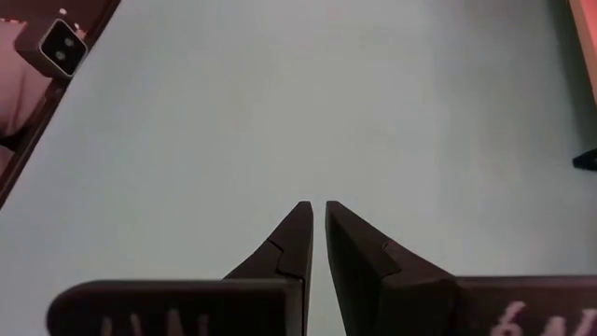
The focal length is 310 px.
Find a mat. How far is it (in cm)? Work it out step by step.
Position in the image: (317, 112)
Edge pixels: (25, 168), (573, 168)
Size in the image = 573 − 25 = 548 px
Physical size ≈ 52.4 cm
Depth = focal length × physical size / size in the image = 310 × 52.4 / 548 = 29.6 cm
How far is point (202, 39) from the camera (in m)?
0.349
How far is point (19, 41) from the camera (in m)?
0.278
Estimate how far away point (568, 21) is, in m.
0.377
